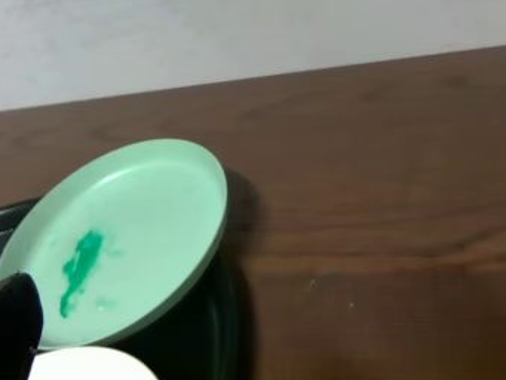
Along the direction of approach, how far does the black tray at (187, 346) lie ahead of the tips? 0.14 m.
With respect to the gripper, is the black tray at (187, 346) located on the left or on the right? Left.
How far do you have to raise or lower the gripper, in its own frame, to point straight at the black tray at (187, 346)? Down by 0.16 m.
